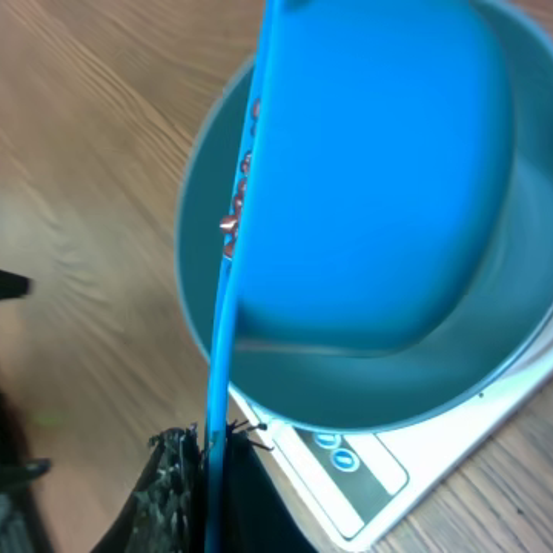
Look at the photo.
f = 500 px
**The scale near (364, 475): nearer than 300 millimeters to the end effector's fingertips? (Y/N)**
Y

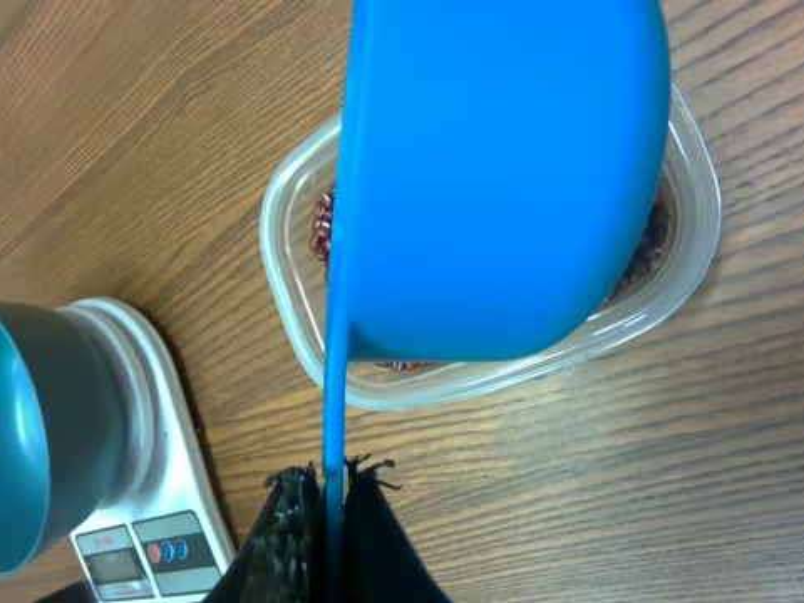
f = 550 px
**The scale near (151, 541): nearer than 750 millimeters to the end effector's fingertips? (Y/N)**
Y

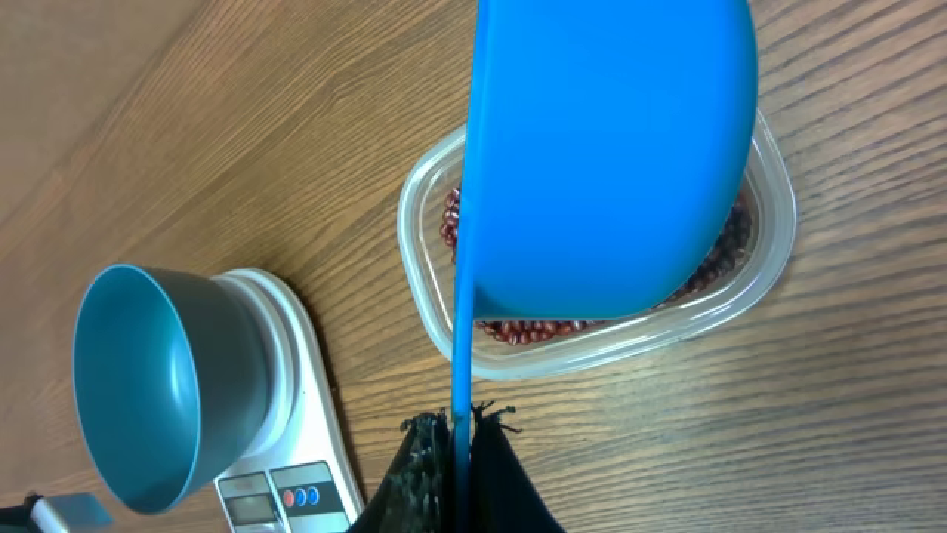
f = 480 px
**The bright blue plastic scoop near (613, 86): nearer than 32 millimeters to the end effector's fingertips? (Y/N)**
N

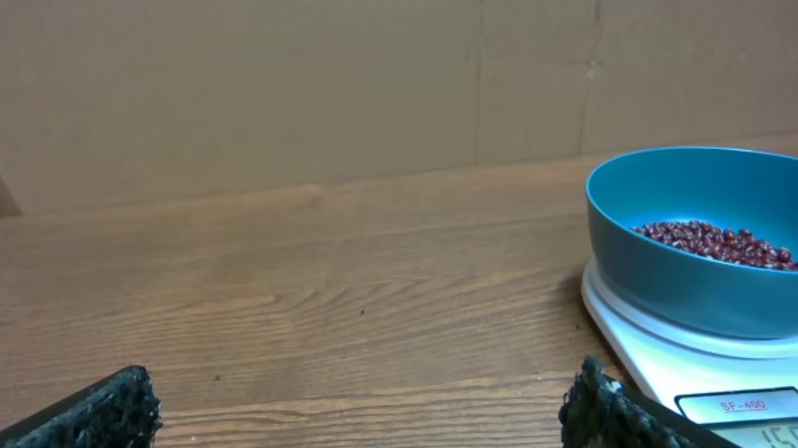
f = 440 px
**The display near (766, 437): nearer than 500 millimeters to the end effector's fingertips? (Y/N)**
Y

